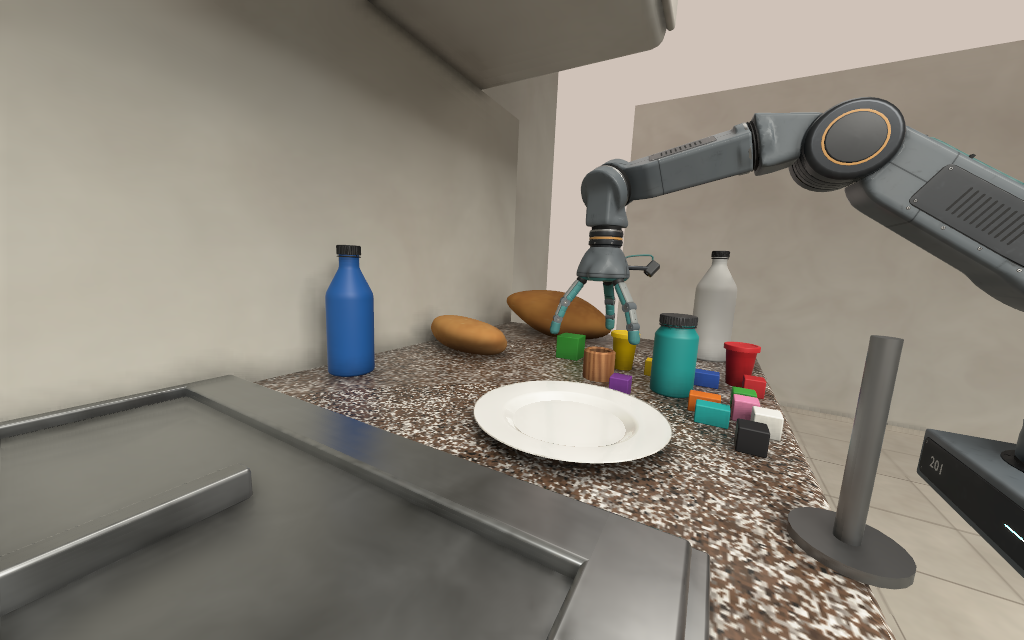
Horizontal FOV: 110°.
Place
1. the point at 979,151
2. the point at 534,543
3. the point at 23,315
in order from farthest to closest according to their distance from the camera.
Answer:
the point at 979,151 → the point at 23,315 → the point at 534,543

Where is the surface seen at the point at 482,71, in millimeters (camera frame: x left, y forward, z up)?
(73, 892, 616)

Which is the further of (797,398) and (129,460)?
(797,398)

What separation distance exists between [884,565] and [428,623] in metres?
0.301

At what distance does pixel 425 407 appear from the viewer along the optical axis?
1.624 ft

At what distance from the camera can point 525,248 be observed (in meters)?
1.702

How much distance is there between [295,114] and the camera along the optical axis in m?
0.576

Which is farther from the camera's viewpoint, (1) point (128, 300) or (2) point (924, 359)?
(2) point (924, 359)

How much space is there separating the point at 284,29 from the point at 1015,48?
14.085 feet

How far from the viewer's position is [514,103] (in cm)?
147.8

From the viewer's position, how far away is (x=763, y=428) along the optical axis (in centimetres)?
40.1

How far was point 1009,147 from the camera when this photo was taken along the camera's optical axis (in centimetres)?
242.0

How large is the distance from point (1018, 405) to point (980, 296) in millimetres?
800

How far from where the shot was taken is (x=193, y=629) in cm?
18.5

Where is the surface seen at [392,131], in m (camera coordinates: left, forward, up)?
(0.247, 0.744, 0.390)

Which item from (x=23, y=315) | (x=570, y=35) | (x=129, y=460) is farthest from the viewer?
(x=570, y=35)

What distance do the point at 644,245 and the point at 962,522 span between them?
268.1cm

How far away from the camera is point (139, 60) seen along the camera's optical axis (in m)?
0.421

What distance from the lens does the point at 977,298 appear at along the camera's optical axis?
2564mm

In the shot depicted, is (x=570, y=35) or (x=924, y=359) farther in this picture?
(x=924, y=359)

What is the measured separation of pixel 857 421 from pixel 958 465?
0.463 m

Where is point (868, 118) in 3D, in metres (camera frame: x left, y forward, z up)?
(-0.444, 0.449, 0.251)

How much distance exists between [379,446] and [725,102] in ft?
13.123
